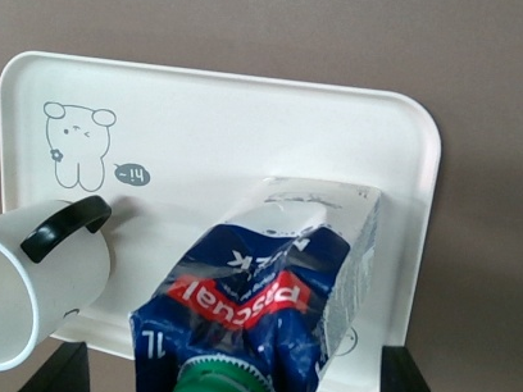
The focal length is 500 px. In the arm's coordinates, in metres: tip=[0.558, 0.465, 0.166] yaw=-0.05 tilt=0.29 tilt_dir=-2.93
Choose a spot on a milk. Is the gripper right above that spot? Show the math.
Milk: at (269, 317)
Going straight down, the gripper lands at: (239, 357)
Gap right in the picture ≈ 0.013 m
Gap up in the picture ≈ 0.021 m
Picture right, in the arm's axes = (cos(yaw), sin(yaw)) = (cos(-0.05), sin(-0.05)) = (0.999, -0.050)
Picture up, in the arm's axes = (-sin(yaw), cos(yaw)) = (0.050, 0.999)
Move = gap right · picture right + gap up · picture up = 0.013 · (0.999, -0.050) + 0.021 · (0.050, 0.999) = (0.014, 0.020) m
Goal = tip + move = (0.558, 0.465) + (0.014, 0.020) = (0.572, 0.485) m
Length of the move = √(0.014² + 0.020²) = 0.024 m
Lined up (within 0.02 m)? 0.024 ≥ 0.02, so no
